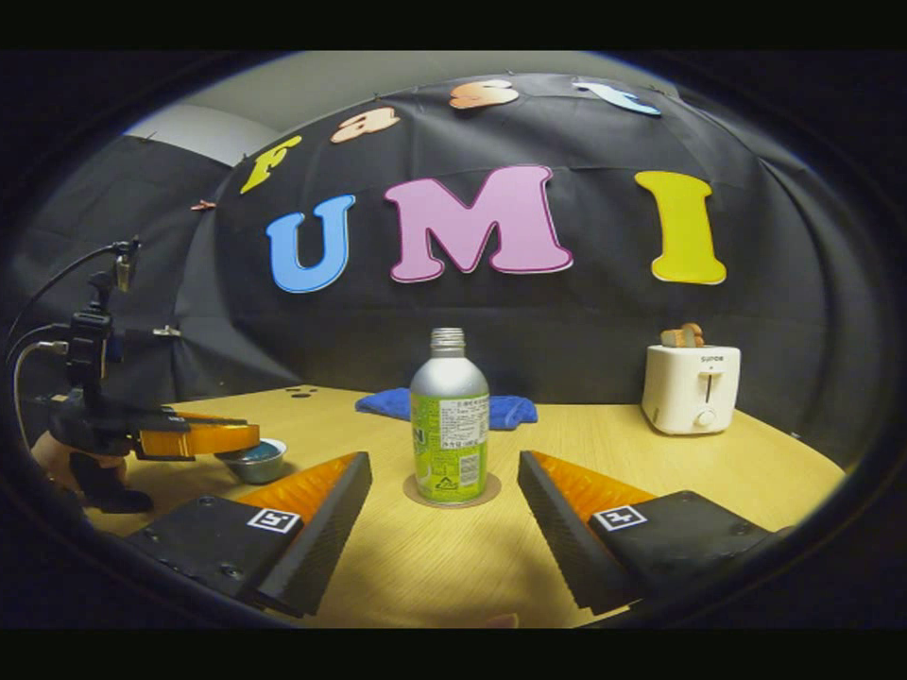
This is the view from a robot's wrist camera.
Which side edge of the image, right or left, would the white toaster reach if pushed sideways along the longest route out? Left.
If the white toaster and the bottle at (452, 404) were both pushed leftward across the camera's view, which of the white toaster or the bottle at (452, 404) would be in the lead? The bottle.
